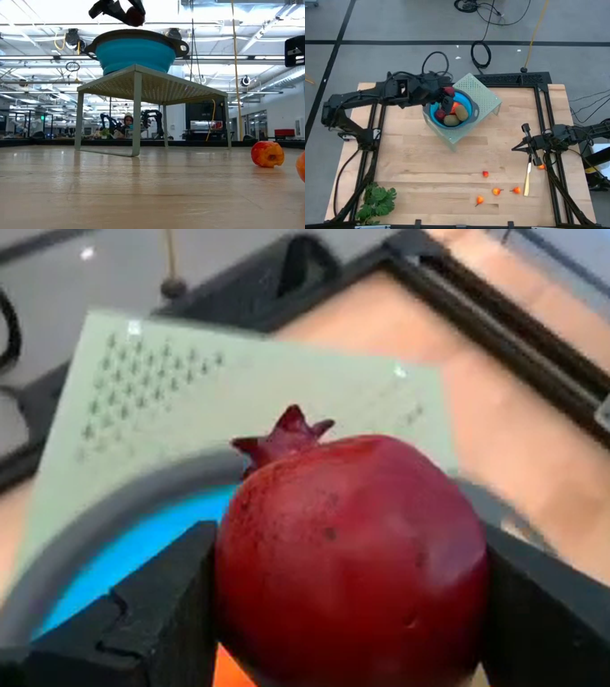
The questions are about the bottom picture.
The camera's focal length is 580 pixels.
distance from the dark-red ball at (351, 568) to the spot at pixel (190, 666) (cm): 2.6
estimated depth of the spot at pixel (521, 349) (cm): 61.9
the spot at pixel (457, 260) vs the spot at pixel (190, 666) depth delta (cm): 58.9
the dark-red ball at (351, 568) distance from lens (cm): 8.4
farther target (the spot at pixel (9, 432), the spot at pixel (600, 489)): spot at pixel (9, 432)
